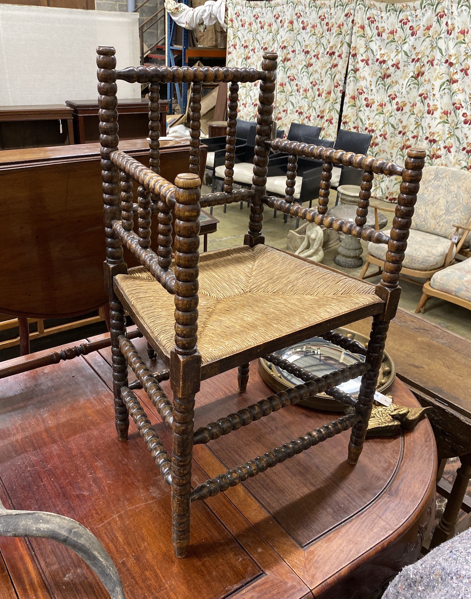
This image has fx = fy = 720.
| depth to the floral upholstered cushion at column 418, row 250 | 3.46 meters |
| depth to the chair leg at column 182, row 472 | 1.29 meters |
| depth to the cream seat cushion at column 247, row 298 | 1.46 meters |
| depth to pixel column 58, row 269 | 1.78 meters |
